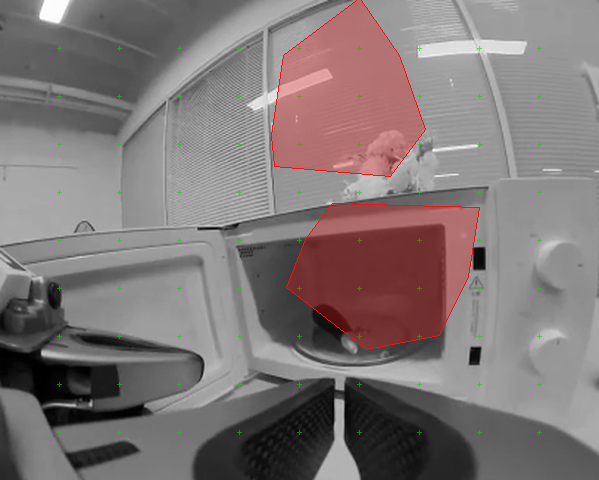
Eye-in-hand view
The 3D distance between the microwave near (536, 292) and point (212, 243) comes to 36.6 cm.
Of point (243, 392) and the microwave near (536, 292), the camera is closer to the microwave near (536, 292).
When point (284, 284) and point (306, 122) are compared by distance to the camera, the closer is point (284, 284).
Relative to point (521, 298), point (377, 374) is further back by 10.4 cm.
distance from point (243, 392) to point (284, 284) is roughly 22.0 cm
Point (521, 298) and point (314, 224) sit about 22.2 cm from each other.
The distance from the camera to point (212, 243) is 30.9 cm.
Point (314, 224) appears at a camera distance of 26.1 cm.
